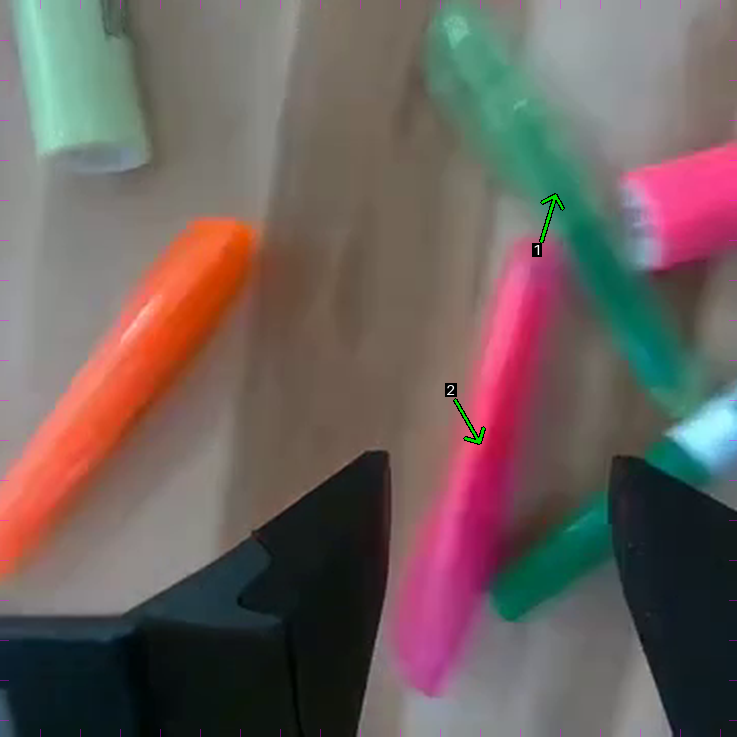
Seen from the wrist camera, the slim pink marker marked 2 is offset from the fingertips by 0.005m left.
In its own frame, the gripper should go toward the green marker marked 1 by 0.009m right and 0.045m up.
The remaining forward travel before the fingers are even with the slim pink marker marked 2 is 0.019m.
